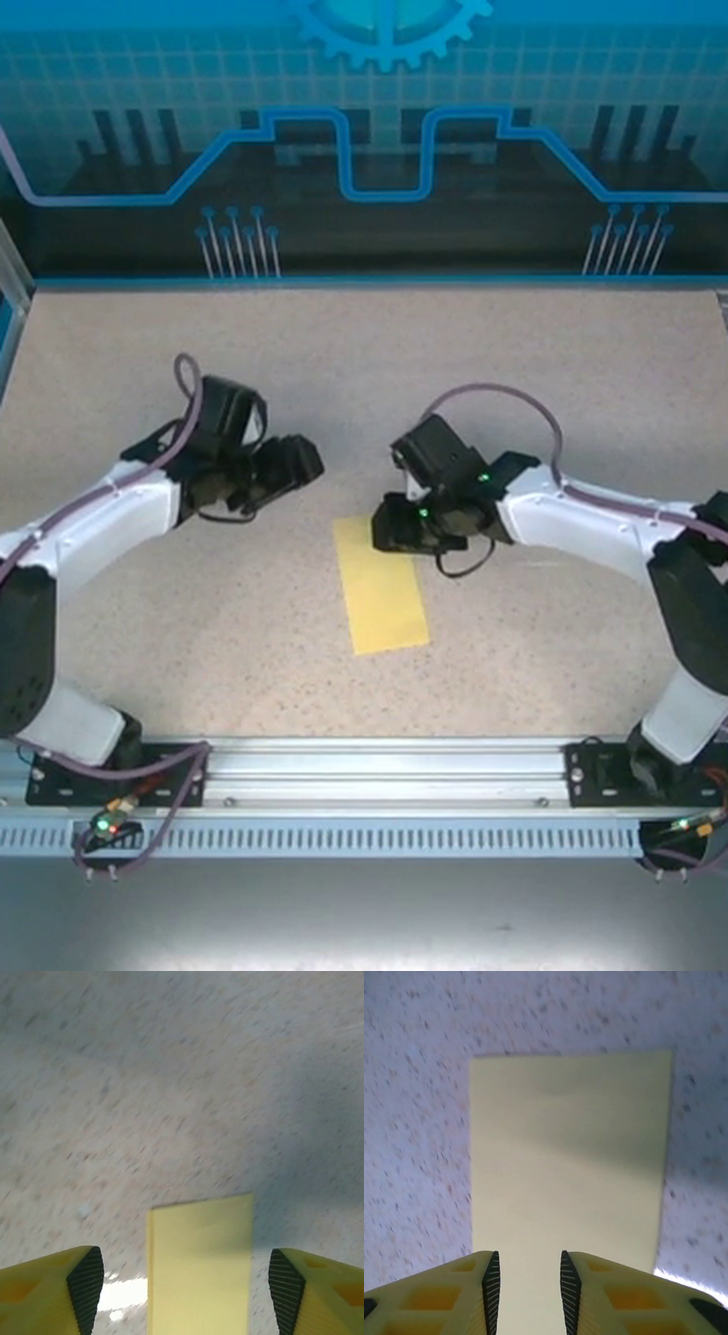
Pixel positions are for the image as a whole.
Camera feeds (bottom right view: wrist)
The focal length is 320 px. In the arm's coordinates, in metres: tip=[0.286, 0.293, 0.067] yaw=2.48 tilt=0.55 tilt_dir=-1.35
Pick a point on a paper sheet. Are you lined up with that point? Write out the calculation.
Paper sheet: pixel (569, 1156)
Where the gripper would land: (585, 1209)
Error right in the picture ≈ -0.008 m
Error up in the picture ≈ 0.025 m
Picture right, in the arm's axes = (cos(yaw), sin(yaw)) = (cos(2.48), sin(2.48)) = (-0.789, 0.614)
Picture up, in the arm's axes = (-sin(yaw), cos(yaw)) = (-0.614, -0.789)
Move = error right × picture right + error up × picture up = -0.008 × (-0.789, 0.614) + 0.025 × (-0.614, -0.789) = (-0.009, -0.025) m
Goal = tip + move = (0.286, 0.293) + (-0.009, -0.025) = (0.277, 0.268) m
Length of the move = √((-0.009)² + (-0.025)²) = 0.027 m
Lined up (within 0.02 m)? 0.027 ≥ 0.02, so no
